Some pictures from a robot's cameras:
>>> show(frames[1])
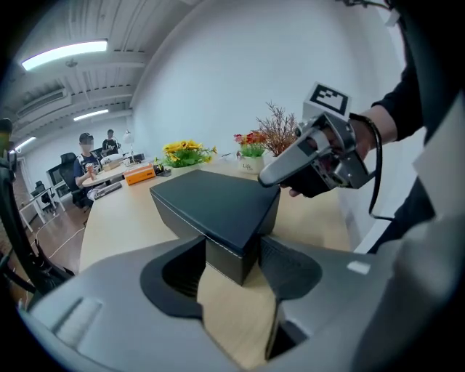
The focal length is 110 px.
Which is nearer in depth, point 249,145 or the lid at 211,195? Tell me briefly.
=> I'd say the lid at 211,195.
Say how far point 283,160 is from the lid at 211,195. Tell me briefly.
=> It's about 92 millimetres.
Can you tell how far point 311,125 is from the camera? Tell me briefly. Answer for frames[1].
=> I'd say 111 millimetres.
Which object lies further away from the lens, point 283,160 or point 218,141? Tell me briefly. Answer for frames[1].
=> Point 218,141 is farther.
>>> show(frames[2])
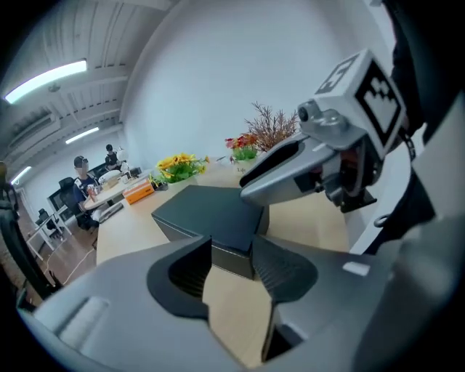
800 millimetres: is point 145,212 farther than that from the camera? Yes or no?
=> no
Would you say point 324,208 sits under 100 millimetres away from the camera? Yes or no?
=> no
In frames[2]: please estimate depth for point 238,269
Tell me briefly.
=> Its depth is about 128 millimetres.
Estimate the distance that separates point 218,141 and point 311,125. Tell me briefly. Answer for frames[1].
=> ~1028 millimetres
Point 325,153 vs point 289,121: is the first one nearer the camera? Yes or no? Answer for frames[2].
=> yes
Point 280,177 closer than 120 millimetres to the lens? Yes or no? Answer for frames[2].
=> yes
